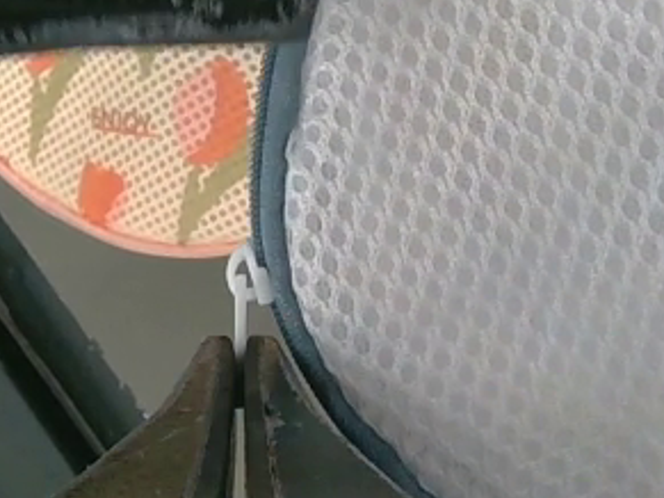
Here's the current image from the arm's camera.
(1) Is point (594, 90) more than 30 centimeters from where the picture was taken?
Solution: No.
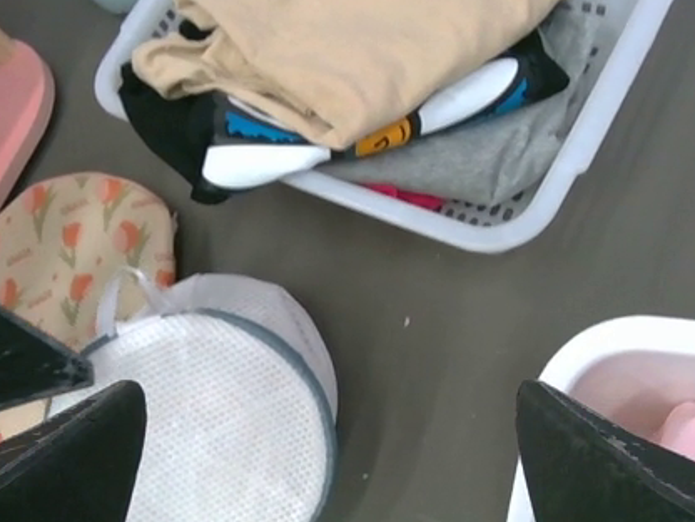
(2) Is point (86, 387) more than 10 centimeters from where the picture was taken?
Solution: Yes.
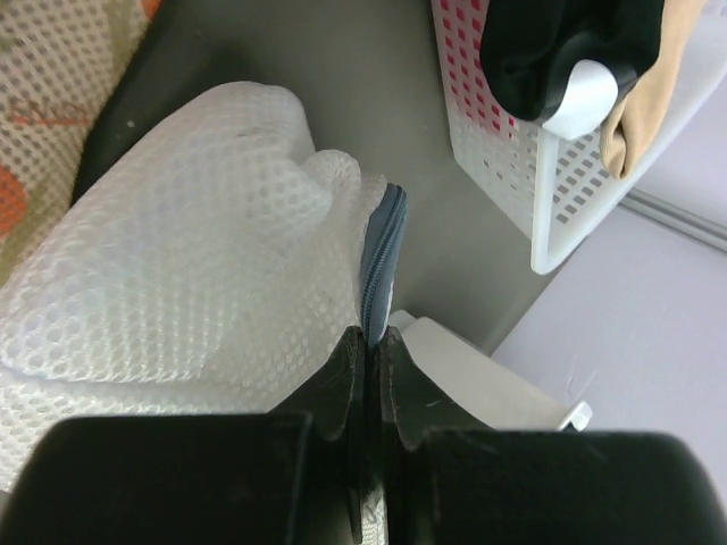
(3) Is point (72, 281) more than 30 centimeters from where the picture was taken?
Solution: No.
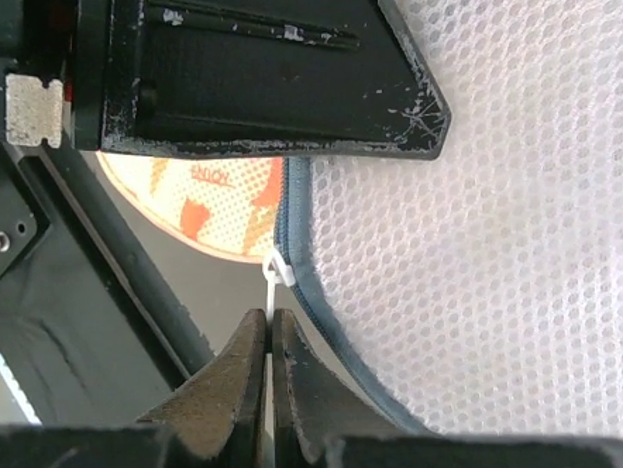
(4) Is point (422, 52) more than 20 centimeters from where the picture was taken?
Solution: No.
